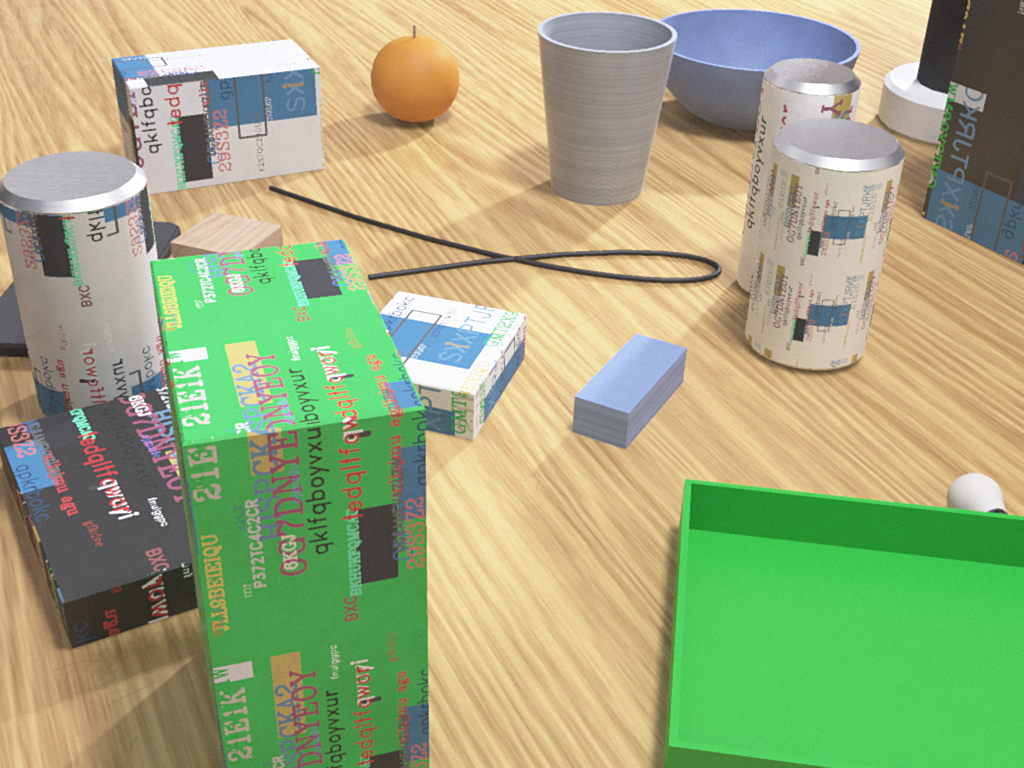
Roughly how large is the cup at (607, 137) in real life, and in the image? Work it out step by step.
True span ≈ 13.4 cm
Edges: (607, 12), (607, 205)
Span in pixels = 205 - 12 = 193 px
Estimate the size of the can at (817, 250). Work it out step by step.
True span ≈ 13.3 cm
Edges: (794, 369), (844, 119)
Span in pixels = √((844 - 794)² + (369 - 119)²) = 255 px
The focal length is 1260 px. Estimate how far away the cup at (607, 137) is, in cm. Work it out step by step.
Distance from the camera = focal length · true span / span in pixels = 1260 · 13.4 / 193 = 87.5 cm
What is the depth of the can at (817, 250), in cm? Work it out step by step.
Distance from the camera = focal length · true span / span in pixels = 1260 · 13.3 / 255 = 65.7 cm
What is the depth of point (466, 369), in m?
0.62
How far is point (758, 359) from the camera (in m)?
0.69
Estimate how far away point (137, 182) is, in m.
0.57
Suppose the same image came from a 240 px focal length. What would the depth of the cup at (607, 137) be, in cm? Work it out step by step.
Distance from the camera = focal length · true span / span in pixels = 240 · 13.4 / 193 = 16.7 cm
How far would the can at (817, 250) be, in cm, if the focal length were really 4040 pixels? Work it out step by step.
Distance from the camera = focal length · true span / span in pixels = 4040 · 13.3 / 255 = 210.7 cm
